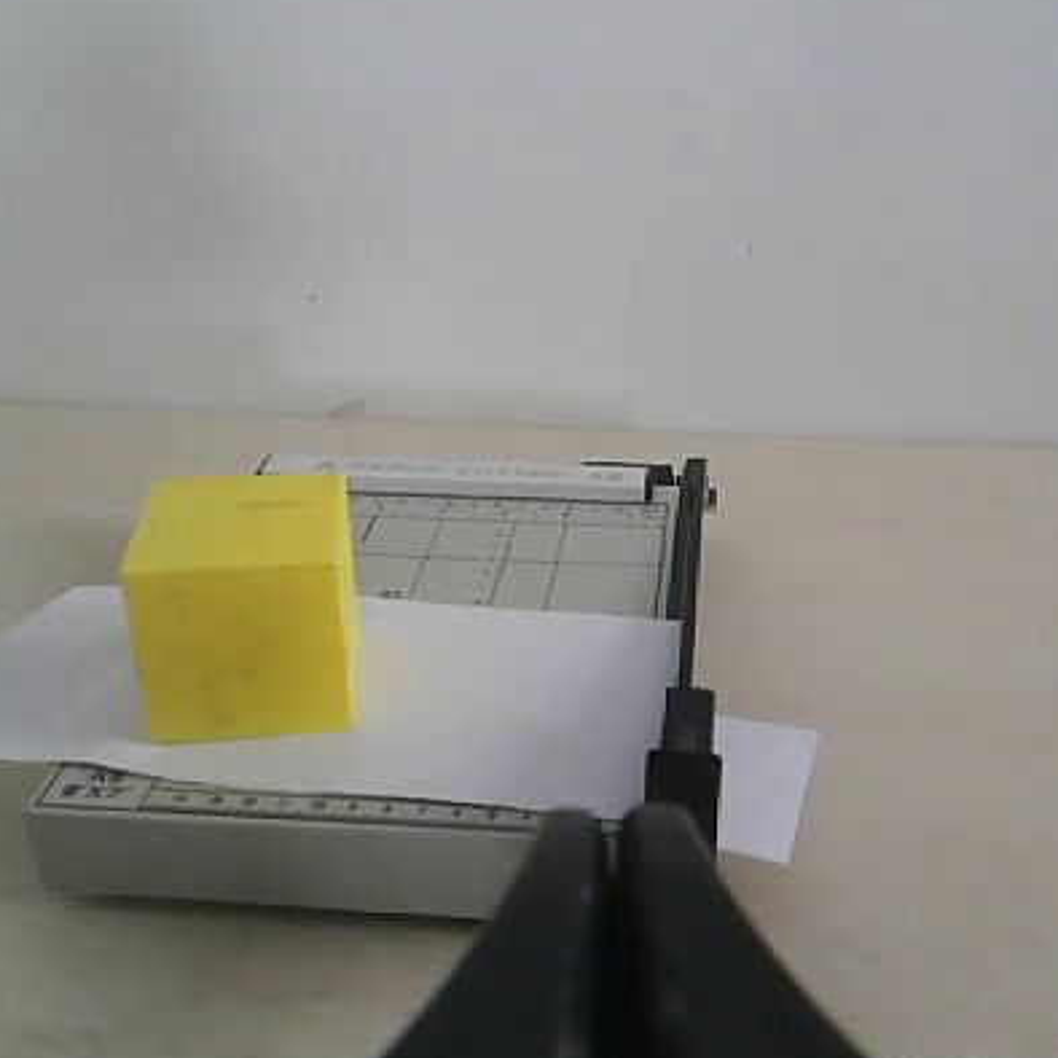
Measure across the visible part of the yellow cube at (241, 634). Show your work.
Actual size ≈ 8.2 cm
Opposite edges: (238, 475), (244, 735)
Size in the image = √((244 - 238)² + (735 - 475)²) = 260 px
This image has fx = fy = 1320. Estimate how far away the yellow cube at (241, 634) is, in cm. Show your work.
Depth = focal length · actual size / size in the image = 1320 · 8.2 / 260 = 41.6 cm
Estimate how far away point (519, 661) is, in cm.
43.9
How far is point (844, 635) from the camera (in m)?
0.522
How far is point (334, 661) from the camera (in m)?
0.397
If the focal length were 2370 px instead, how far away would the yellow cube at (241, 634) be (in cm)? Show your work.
Depth = focal length · actual size / size in the image = 2370 · 8.2 / 260 = 74.7 cm
